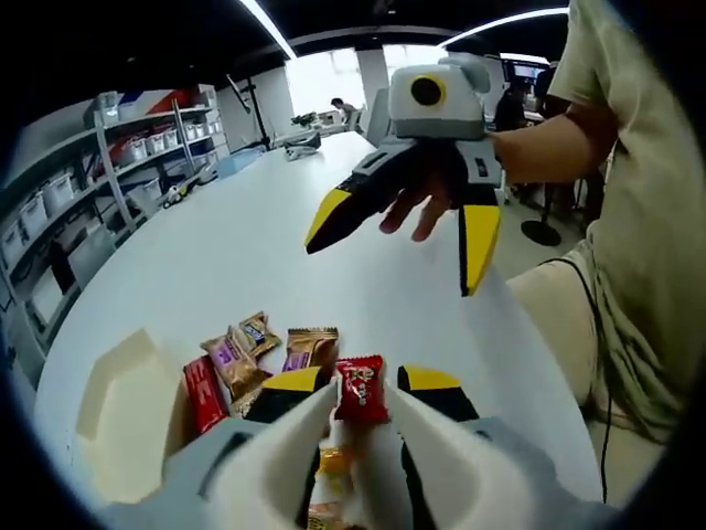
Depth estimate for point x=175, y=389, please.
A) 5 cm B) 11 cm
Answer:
B)
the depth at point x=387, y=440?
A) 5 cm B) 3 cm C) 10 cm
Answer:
C)
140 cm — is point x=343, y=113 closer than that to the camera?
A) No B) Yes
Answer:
A)
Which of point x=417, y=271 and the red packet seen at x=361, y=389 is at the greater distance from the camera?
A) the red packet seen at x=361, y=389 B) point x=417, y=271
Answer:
B)
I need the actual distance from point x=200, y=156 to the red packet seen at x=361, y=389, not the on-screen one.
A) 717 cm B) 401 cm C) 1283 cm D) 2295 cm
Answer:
B)
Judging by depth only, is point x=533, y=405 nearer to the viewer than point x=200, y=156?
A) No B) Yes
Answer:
B)
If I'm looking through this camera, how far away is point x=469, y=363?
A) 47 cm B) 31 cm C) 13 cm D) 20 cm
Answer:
C)
